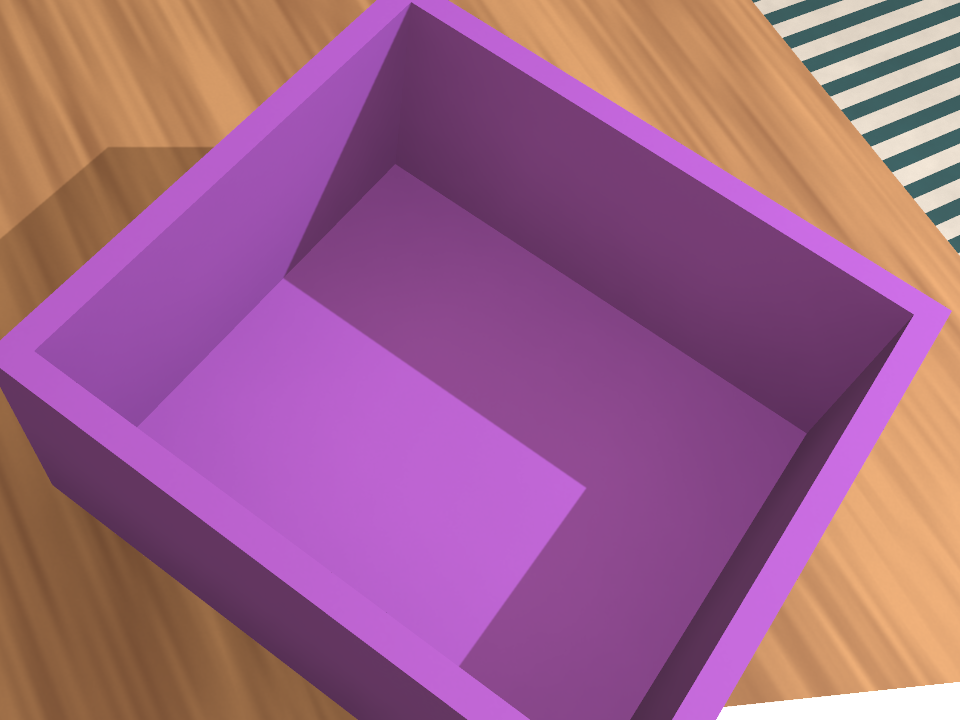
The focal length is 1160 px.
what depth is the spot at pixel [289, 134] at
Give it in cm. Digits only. 23.4
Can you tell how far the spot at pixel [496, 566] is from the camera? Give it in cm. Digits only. 25.0
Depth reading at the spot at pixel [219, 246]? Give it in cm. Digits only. 23.7
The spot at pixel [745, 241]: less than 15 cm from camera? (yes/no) No
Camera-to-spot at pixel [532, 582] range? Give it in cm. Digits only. 24.9
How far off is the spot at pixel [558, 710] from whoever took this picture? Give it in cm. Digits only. 23.7
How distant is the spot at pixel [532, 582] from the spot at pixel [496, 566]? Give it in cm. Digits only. 0.8
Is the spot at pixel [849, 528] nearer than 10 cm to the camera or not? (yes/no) No
